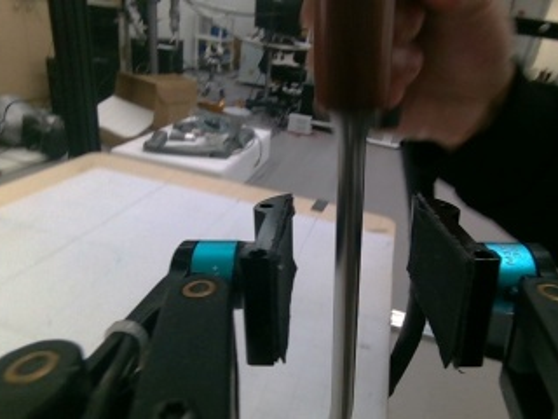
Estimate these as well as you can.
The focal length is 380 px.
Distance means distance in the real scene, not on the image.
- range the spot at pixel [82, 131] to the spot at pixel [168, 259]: 112.7 cm
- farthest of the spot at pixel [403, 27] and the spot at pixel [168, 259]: The spot at pixel [168, 259]
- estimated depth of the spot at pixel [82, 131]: 137.9 cm
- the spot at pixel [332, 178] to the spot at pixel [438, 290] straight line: 244.9 cm
